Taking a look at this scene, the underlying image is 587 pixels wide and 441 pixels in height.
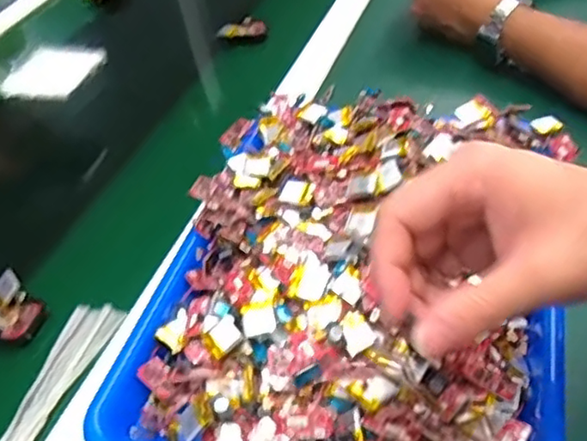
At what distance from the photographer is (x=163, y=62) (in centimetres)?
128.1

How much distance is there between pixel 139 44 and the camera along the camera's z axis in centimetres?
124.8

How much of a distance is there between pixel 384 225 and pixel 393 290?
2.6 cm

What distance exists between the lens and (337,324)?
1.103 ft

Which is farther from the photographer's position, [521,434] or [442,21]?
[442,21]

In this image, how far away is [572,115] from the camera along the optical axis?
21.65 inches

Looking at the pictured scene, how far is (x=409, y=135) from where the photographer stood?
445 millimetres

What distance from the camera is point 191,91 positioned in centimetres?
132.3

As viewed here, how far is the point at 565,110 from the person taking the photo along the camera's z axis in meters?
0.558

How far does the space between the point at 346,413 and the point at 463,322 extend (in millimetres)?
106

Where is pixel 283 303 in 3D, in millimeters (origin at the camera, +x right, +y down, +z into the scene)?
(-6, 50, 374)

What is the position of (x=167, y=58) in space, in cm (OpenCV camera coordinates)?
(-24.9, -32.2, 128.0)

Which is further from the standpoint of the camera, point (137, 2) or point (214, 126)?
point (214, 126)

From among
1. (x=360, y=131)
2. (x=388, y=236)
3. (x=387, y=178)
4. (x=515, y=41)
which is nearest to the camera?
(x=388, y=236)

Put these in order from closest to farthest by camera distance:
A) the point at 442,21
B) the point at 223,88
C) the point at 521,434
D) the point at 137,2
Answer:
the point at 521,434
the point at 442,21
the point at 137,2
the point at 223,88

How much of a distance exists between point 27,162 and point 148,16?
1.152 ft

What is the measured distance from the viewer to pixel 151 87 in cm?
129.0

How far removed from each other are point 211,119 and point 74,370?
3.319 ft

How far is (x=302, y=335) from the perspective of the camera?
1.116ft

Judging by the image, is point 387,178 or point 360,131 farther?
point 360,131

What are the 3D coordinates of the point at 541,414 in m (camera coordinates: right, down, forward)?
(0.133, 0.104, 0.319)

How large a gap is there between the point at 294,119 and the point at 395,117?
10.8 centimetres

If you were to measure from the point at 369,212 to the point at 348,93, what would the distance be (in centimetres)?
33.5
